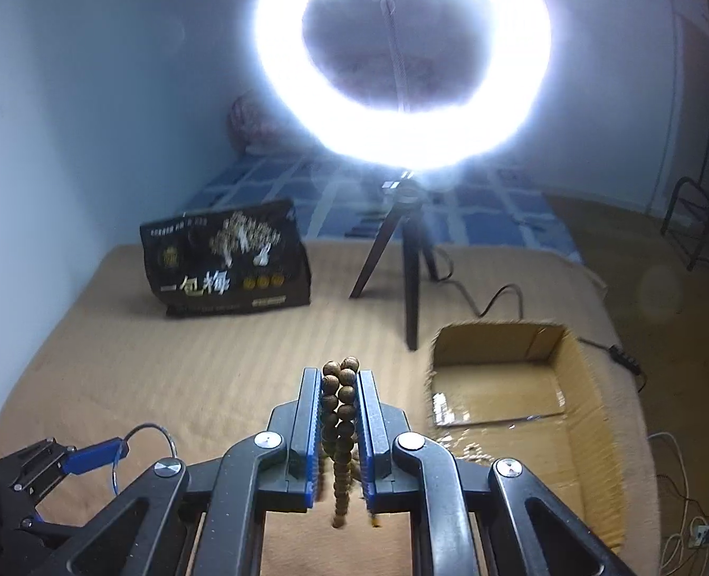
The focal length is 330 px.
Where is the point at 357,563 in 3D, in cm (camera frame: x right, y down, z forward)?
(0.8, 23.6, 20.6)

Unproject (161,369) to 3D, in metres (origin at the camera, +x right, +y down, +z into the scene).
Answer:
(-0.261, 0.111, 0.376)

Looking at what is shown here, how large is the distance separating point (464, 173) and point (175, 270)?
782 mm

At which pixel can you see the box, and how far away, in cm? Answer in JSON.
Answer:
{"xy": [499, 330], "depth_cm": 32.8}

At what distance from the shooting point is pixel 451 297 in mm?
455

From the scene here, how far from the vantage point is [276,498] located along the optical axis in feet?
0.20

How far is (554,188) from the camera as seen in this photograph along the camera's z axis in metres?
1.45

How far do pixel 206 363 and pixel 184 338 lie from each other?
0.220 feet

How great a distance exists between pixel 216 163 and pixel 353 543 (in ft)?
3.65

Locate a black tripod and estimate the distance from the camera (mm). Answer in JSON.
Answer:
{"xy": [409, 270], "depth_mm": 369}

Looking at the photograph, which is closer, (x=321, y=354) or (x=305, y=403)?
(x=305, y=403)

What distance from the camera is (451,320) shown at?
0.42 meters

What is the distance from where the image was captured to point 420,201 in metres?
0.34

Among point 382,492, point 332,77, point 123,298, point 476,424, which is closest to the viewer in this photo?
point 382,492

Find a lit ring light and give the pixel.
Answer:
(404, 48)

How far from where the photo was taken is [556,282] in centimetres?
46.3

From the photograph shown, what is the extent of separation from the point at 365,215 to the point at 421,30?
0.47 m

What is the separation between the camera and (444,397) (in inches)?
12.78

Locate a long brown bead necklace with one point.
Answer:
(341, 402)

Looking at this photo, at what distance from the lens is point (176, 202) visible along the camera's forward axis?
826 millimetres

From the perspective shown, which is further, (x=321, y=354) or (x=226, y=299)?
(x=226, y=299)
